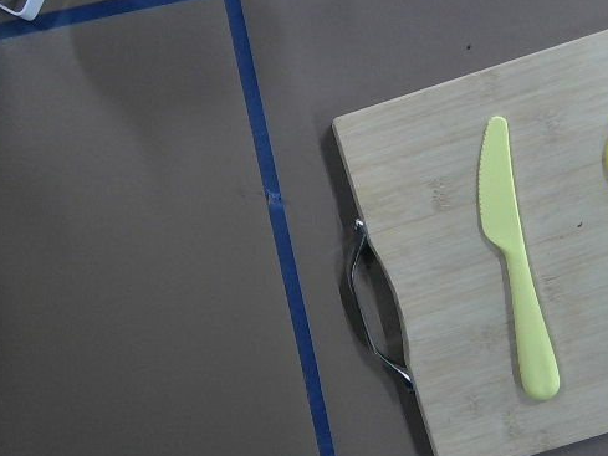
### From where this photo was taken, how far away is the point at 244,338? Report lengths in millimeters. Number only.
375

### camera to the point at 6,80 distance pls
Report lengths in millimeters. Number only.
363

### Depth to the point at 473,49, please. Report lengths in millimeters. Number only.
353

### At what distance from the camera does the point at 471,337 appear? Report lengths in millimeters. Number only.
361

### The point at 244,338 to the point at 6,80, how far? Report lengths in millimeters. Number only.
219

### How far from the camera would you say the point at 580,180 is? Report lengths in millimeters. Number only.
347

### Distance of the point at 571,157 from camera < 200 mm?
no

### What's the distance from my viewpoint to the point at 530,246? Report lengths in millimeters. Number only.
353

